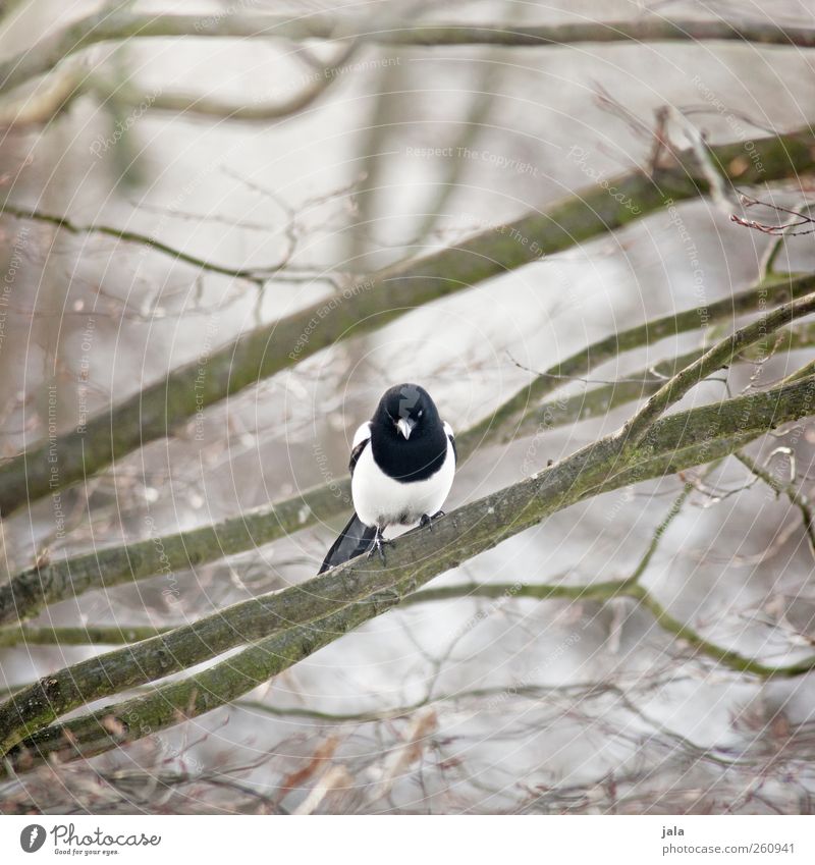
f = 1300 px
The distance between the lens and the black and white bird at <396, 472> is 1.42 m.
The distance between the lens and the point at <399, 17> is 1.44 m.
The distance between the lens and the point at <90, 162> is 1.46 m.
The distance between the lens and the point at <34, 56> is 1.37 m.
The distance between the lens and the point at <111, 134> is 1.46 m.
